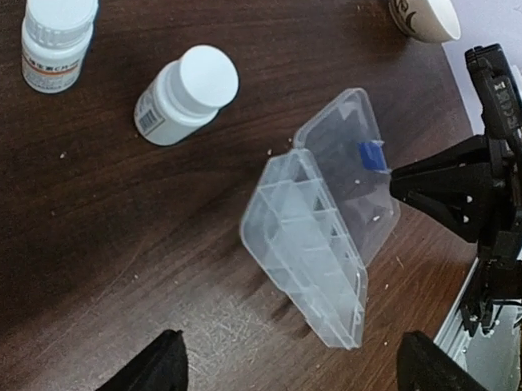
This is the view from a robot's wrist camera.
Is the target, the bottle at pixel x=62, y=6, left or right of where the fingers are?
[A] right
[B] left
B
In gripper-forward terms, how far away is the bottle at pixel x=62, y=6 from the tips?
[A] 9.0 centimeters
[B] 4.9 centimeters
B
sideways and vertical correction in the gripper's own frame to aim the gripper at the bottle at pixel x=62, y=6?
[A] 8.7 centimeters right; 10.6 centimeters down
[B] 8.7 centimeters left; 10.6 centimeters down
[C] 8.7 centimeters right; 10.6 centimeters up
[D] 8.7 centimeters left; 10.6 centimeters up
D
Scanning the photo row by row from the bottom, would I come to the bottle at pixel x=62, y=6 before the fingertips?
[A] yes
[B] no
B
